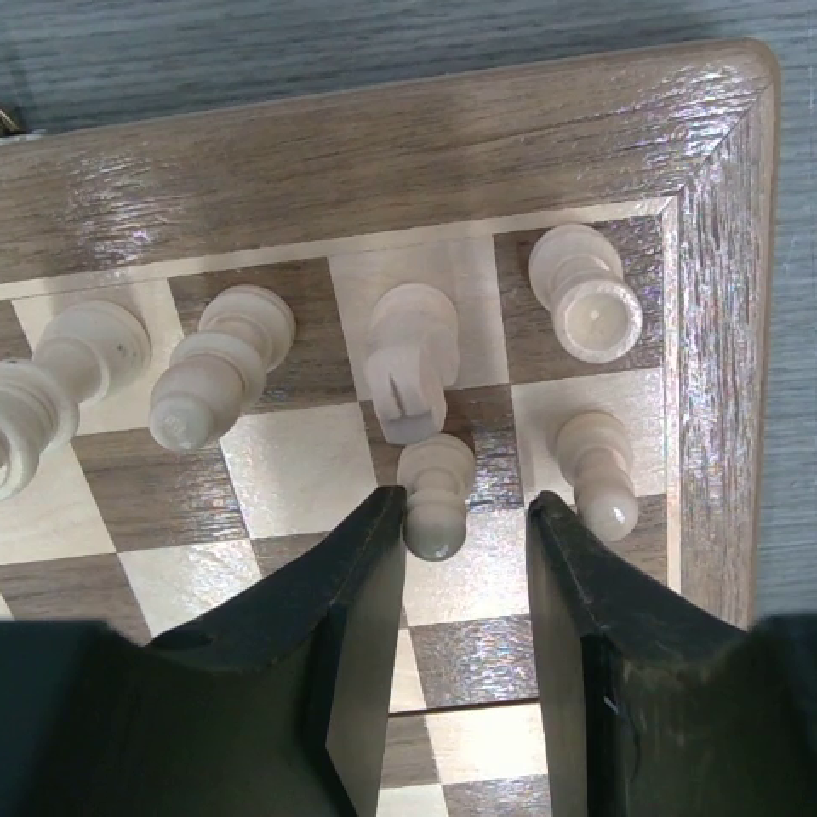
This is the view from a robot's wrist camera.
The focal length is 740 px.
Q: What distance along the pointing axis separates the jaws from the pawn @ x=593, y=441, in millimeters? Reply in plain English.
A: Along the gripper's pointing direction, the pawn @ x=593, y=441 lies ahead of the fingertips by 7 millimeters.
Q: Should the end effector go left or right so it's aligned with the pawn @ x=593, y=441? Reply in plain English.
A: Relative to the end effector, the pawn @ x=593, y=441 falls on the right.
